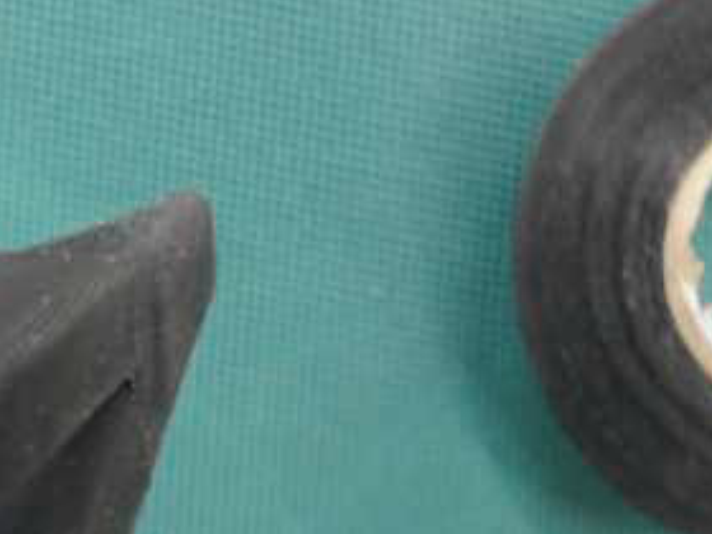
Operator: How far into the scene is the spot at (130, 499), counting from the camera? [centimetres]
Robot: Roughly 14.9 cm.
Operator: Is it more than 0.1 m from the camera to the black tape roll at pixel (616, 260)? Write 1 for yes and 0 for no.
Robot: 1
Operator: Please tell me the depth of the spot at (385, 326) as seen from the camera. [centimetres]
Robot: It's about 20.9 cm away.
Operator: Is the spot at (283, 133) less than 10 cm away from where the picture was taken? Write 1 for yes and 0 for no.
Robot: 0
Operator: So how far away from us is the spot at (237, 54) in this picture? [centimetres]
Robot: Roughly 20.7 cm from the viewpoint.
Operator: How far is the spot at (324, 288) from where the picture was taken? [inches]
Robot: It's about 8.3 in away.
